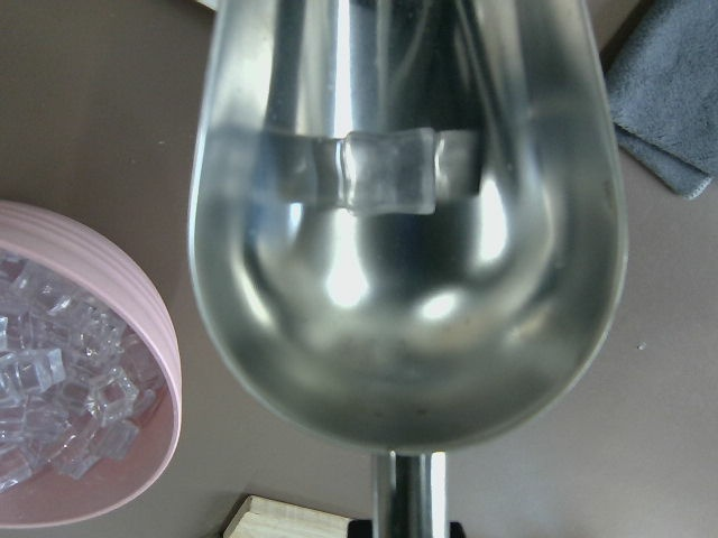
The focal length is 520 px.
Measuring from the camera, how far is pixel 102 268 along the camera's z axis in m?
0.241

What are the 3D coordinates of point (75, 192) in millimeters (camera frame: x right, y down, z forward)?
(-164, -43, 298)

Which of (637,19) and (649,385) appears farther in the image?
(649,385)

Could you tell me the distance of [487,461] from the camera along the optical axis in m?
0.449

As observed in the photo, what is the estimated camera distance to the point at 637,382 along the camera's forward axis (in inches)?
16.32

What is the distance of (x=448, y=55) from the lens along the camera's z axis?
5.58 inches

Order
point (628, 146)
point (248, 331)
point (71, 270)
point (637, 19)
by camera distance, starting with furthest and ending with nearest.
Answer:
point (628, 146) → point (637, 19) → point (71, 270) → point (248, 331)

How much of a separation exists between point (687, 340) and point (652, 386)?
0.159 feet

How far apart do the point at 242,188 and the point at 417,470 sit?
0.079 meters

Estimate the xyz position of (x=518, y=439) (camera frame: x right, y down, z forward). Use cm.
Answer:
(13.4, 14.6, 43.8)

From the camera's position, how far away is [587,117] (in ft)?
0.586

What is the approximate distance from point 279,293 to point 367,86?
6.0 cm

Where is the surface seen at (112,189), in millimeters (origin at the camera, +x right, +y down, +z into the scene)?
(-143, -45, 299)

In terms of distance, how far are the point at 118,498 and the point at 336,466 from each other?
0.608 feet

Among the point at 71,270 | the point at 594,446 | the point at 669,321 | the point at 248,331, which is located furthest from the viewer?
the point at 594,446

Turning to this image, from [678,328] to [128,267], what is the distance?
38.1 cm

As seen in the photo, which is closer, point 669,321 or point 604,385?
point 669,321

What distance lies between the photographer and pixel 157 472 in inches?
11.19

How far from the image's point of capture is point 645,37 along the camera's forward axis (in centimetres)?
26.6

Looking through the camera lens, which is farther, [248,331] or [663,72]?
[663,72]

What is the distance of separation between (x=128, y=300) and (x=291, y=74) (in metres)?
0.153

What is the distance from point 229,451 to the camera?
0.417 metres

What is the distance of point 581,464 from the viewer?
0.462 m
